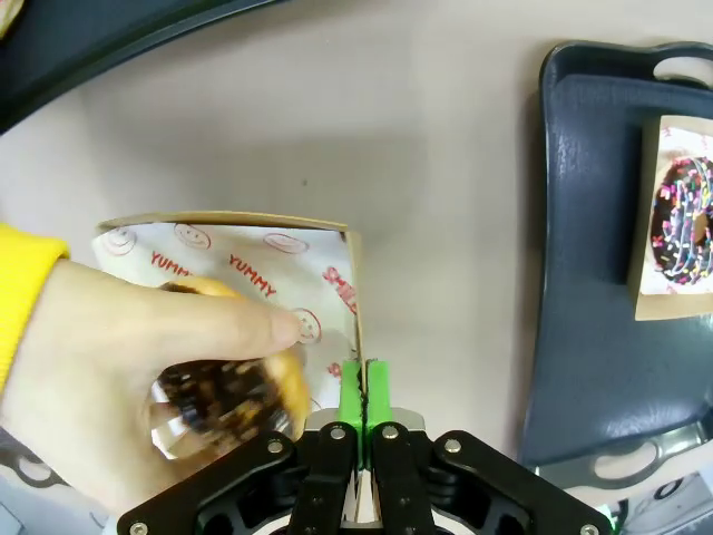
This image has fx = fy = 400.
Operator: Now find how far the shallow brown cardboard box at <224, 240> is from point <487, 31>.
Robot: 20.2cm
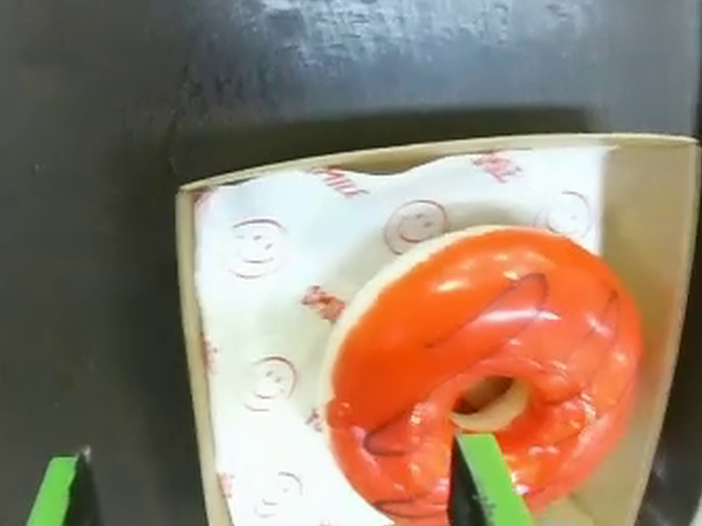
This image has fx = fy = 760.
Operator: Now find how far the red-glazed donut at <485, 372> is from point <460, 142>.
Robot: 5.9cm
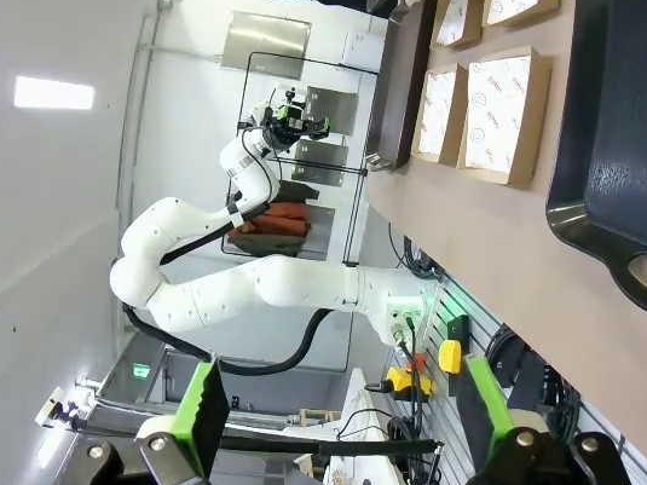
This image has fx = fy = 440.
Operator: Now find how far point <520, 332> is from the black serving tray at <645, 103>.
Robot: 24.8cm
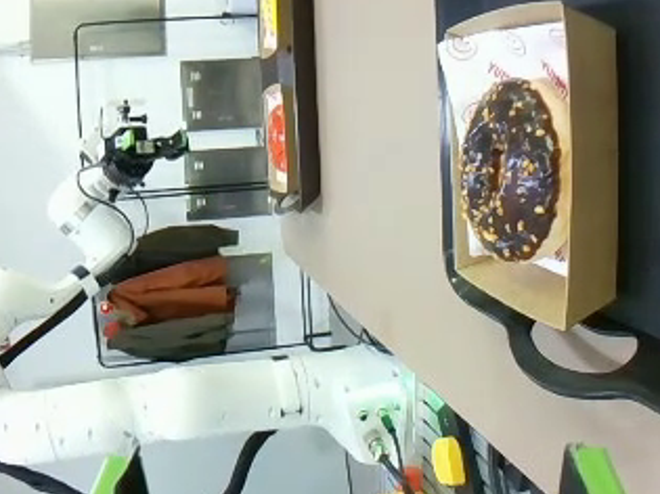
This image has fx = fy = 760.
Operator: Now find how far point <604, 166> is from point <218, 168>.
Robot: 428.5cm
